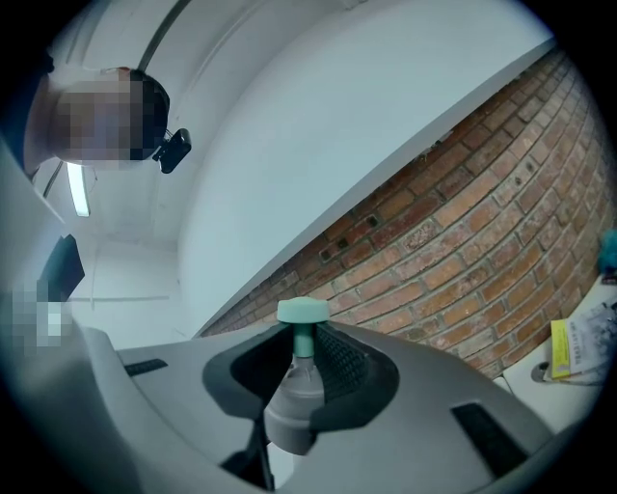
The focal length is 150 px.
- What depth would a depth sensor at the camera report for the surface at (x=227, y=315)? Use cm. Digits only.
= 101.6
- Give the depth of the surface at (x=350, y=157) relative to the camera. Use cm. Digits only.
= 31.6
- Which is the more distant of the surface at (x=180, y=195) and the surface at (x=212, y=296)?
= surface at (x=180, y=195)
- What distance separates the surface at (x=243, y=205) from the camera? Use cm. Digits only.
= 61.4
